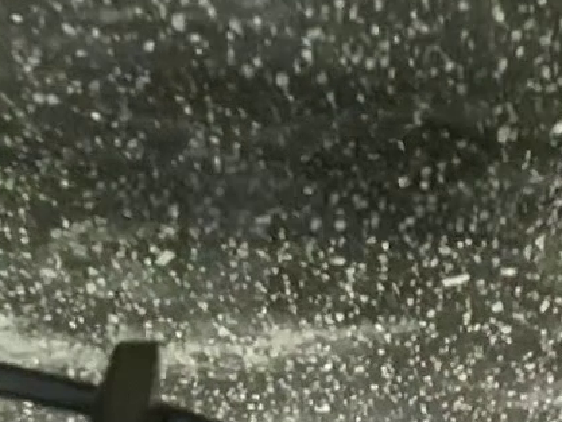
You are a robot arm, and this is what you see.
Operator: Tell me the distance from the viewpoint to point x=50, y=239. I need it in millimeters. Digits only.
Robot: 241
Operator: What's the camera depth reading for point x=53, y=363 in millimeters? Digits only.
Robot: 267
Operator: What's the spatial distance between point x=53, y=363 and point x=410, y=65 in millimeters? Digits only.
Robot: 127
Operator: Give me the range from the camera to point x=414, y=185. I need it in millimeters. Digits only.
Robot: 231
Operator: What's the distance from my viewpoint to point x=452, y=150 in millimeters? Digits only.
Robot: 226
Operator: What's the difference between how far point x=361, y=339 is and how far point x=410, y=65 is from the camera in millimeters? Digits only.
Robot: 48
